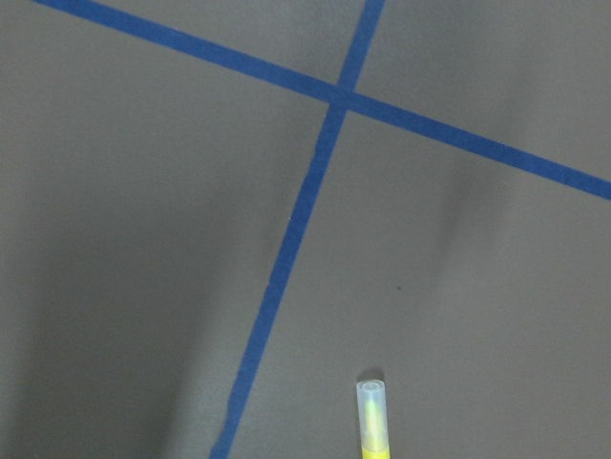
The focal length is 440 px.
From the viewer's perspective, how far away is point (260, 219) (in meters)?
0.242

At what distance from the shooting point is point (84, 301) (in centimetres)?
23.9

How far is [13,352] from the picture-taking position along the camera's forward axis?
0.238 metres

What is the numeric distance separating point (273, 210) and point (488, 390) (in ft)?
0.540

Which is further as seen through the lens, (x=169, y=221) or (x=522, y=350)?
(x=522, y=350)

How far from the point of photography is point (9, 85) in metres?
0.228

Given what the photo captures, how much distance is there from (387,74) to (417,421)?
199mm

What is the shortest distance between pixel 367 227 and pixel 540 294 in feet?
0.363

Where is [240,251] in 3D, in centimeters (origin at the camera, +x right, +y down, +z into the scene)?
(-3.6, 1.3, 24.3)

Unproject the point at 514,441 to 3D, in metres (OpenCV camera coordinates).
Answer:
(0.125, 0.128, 0.263)

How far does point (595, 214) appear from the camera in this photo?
0.255 meters

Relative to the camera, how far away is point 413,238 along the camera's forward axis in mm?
249

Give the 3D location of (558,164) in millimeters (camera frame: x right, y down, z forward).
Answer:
(144, -36, 251)

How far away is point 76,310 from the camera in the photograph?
0.239 metres

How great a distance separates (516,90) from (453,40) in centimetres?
4.5

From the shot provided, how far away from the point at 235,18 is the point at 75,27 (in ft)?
0.271

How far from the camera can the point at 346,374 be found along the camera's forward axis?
252 millimetres

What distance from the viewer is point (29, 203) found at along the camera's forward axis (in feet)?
0.765

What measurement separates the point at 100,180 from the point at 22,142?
0.044m

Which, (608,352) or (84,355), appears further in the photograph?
(608,352)
